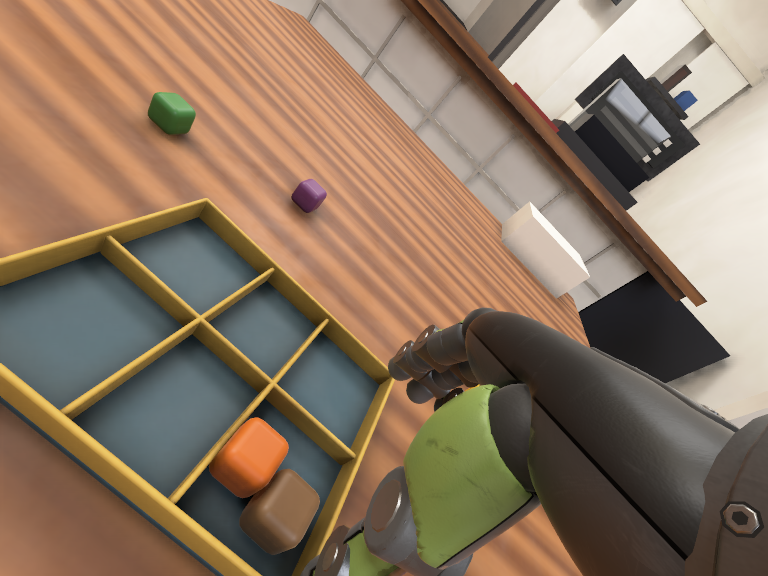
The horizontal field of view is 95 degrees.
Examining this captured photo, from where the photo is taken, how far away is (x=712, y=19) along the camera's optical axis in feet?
8.46

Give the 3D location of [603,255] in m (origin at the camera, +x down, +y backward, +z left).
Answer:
(-0.108, -1.170, -0.727)

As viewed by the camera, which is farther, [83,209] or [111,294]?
[83,209]

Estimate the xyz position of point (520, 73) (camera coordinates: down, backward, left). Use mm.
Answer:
(-1931, -3182, -1229)

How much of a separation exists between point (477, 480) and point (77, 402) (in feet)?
0.50

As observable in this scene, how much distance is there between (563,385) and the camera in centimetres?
7.5

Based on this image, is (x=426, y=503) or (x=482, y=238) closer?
(x=426, y=503)

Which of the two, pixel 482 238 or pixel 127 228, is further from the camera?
pixel 482 238

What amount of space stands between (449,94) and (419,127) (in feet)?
0.43

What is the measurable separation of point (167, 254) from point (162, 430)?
0.11m

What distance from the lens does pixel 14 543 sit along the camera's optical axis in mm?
122

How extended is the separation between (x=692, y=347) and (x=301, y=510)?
162.6cm

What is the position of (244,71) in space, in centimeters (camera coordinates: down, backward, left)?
(-29.0, -47.4, 18.7)

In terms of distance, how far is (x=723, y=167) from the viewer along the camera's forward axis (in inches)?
86.48

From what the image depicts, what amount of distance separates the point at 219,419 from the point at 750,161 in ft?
9.80

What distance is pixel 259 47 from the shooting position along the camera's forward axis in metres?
0.56

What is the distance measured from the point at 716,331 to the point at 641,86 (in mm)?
1179

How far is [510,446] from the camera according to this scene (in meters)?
0.08

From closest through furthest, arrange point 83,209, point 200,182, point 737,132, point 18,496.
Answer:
point 18,496 < point 83,209 < point 200,182 < point 737,132

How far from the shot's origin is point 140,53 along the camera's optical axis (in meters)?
0.34

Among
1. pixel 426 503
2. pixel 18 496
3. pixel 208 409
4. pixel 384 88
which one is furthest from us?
pixel 384 88

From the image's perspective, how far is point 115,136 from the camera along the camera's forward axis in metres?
0.26

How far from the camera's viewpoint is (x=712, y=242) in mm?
1791
